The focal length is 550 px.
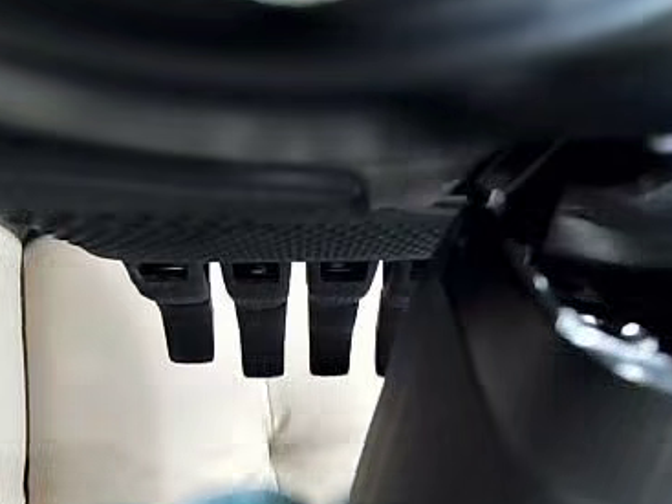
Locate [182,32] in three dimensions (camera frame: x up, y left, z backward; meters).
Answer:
(0.020, 0.014, -0.054)

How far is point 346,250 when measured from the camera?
0.10m

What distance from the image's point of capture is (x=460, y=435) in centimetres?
7.2

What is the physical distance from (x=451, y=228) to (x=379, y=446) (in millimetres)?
36

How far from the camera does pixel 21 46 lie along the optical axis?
0.05 metres

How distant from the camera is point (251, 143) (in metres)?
0.06

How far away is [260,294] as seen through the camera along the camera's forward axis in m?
0.14

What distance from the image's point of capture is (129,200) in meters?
0.07

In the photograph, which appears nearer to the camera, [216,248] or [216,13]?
[216,13]

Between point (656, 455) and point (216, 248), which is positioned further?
point (216, 248)

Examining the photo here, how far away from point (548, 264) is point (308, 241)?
0.04m

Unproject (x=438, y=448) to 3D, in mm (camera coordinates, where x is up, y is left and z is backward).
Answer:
(-27, -14, -75)

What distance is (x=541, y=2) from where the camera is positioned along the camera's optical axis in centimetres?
5.2

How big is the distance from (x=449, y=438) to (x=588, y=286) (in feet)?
0.09

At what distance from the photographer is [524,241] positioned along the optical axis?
0.07 metres

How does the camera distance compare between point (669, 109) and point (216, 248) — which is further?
point (216, 248)

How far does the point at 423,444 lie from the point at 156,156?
5.2 centimetres

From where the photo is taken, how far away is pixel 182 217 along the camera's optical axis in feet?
0.26

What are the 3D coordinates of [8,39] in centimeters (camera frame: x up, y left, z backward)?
(2.0, 3.1, -5.3)

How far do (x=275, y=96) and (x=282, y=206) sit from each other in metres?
0.02

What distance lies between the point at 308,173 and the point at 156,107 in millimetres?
18
